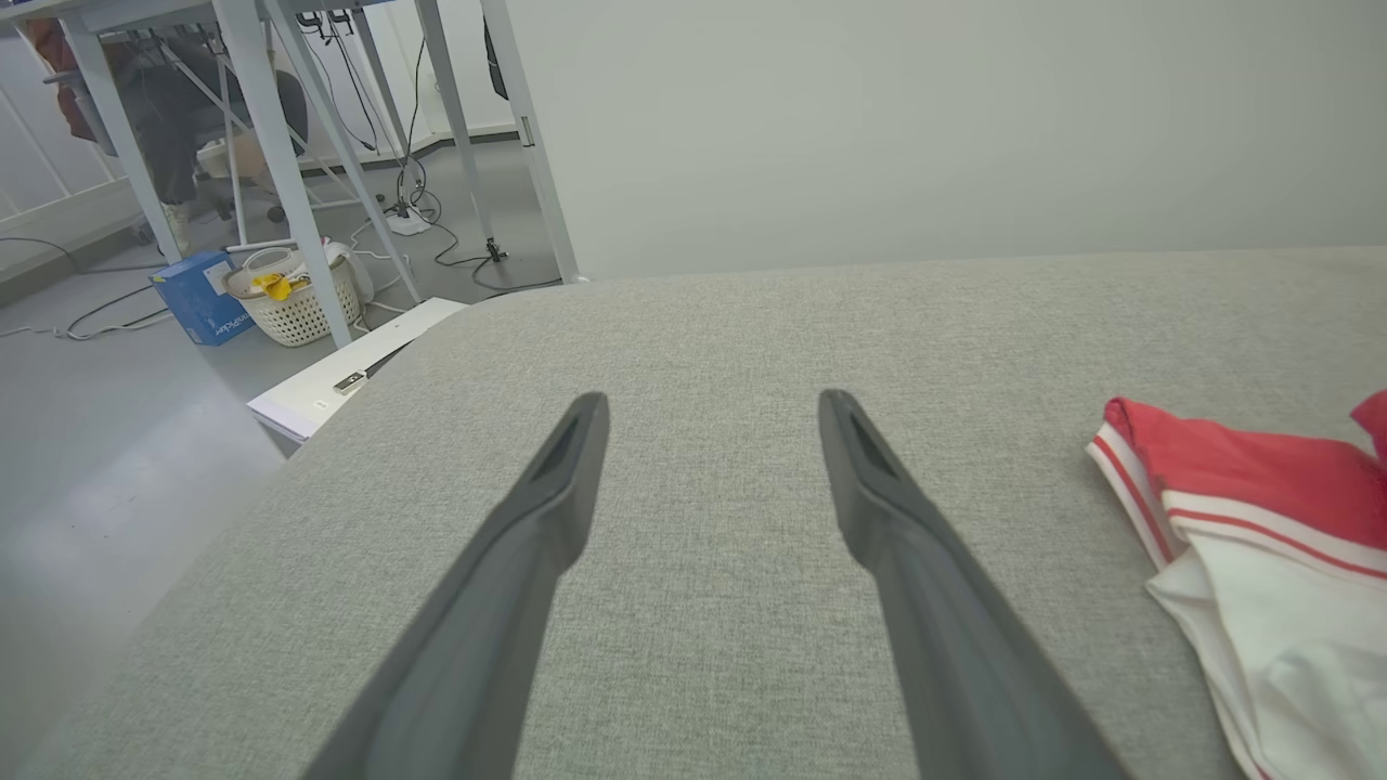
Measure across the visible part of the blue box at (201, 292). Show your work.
Actual size ≈ 21.0 cm
Endpoints: (185, 259), (226, 341)
Size in pixels = √((226 - 185)² + (341 - 259)²) = 92 px
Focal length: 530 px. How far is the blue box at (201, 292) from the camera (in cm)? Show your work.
Depth = focal length · actual size / size in pixels = 530 · 21.0 / 92 = 121.0 cm
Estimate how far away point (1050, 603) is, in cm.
17.0
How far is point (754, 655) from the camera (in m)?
0.17
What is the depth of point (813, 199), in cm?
53.6
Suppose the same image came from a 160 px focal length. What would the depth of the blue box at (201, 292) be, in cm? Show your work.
Depth = focal length · actual size / size in pixels = 160 · 21.0 / 92 = 36.5 cm
